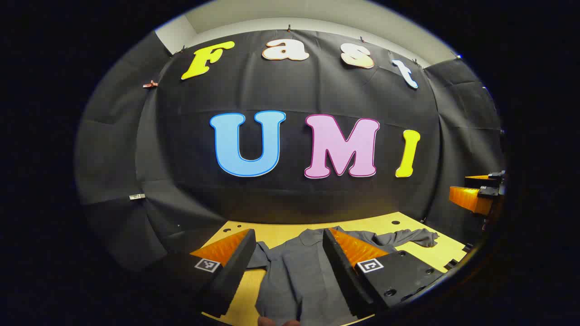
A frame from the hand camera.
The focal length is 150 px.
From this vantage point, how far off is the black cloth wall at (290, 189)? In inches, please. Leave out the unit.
25.8
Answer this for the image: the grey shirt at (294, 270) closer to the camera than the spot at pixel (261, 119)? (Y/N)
Y
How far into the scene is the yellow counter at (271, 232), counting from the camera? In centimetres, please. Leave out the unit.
66.1
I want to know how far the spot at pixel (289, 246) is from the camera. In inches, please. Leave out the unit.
21.8
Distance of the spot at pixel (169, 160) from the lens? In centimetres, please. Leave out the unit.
58.2
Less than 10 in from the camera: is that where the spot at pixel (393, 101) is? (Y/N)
N
